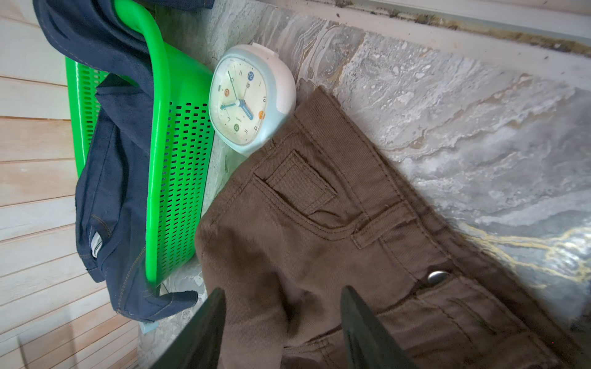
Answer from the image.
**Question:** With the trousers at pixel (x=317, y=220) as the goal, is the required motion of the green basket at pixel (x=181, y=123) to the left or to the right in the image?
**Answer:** right

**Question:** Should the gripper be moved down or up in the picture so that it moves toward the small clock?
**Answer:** up

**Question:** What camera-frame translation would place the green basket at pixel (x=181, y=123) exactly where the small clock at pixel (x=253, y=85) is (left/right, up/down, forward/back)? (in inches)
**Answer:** right 3.2 / up 1.0 / back 1.2

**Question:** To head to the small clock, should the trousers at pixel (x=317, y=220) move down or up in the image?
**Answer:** up

